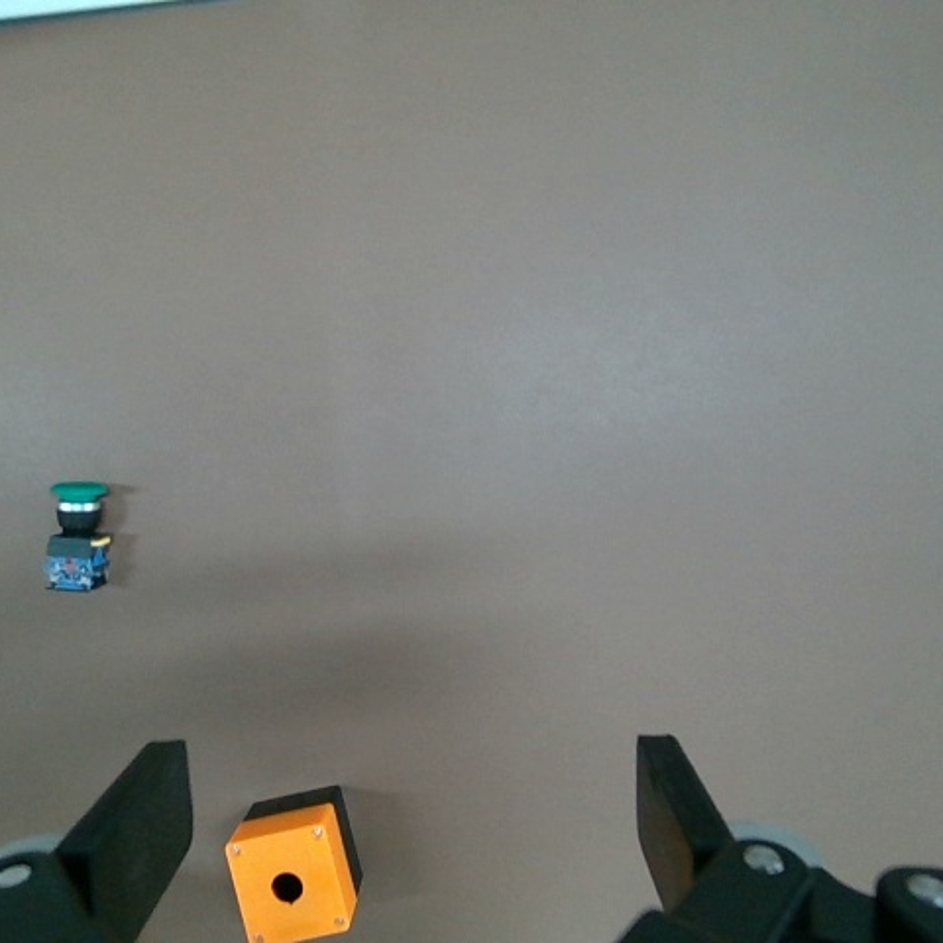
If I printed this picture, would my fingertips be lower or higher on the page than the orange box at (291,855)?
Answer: higher
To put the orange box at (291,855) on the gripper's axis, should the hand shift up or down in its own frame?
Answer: down
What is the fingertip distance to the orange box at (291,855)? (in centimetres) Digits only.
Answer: 42
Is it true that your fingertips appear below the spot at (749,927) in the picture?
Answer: no
